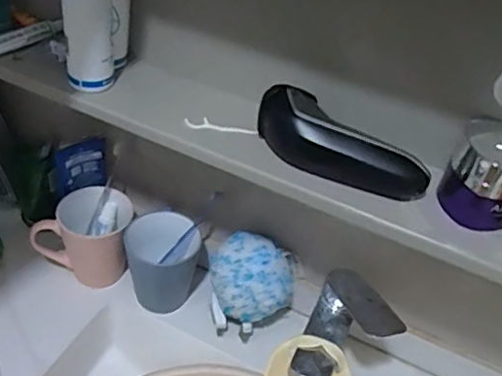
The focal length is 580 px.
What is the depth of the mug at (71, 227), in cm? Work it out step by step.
Edges: (29, 233), (124, 233)
Physical size ≈ 12.1 cm
Size in pixels = 124 − 29 = 95 px
Depth = focal length × physical size / size in pixels = 580 × 12.1 / 95 = 73.9 cm
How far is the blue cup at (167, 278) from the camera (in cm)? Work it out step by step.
Edges: (162, 211), (162, 314)
Physical size ≈ 12.7 cm
Size in pixels = 314 − 211 = 103 px
Depth = focal length × physical size / size in pixels = 580 × 12.7 / 103 = 71.5 cm
